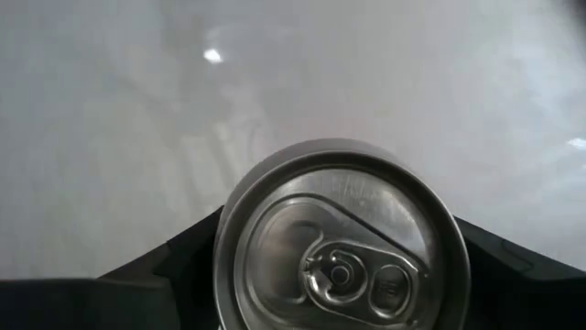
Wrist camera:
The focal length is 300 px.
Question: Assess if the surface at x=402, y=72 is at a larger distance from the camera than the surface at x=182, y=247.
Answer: Yes.

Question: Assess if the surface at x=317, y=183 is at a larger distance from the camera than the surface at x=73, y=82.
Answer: No.

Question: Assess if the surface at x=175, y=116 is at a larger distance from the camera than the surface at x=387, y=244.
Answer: Yes.

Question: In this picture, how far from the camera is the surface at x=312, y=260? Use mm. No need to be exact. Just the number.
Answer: 78

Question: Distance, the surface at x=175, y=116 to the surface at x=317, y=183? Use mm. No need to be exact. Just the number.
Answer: 234

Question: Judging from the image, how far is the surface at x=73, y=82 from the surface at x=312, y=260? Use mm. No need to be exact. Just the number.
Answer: 316

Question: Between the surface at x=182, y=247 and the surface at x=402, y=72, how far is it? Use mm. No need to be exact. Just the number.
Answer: 271

